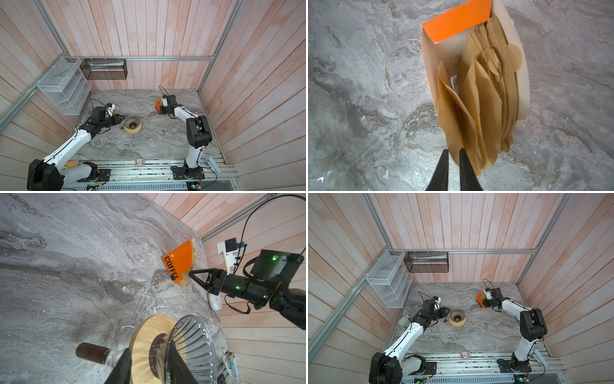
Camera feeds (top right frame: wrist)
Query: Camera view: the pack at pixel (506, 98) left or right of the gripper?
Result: Right
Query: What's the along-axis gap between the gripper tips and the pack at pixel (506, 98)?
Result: About 1.5 cm
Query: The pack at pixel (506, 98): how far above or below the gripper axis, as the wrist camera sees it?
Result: Up 4.4 cm
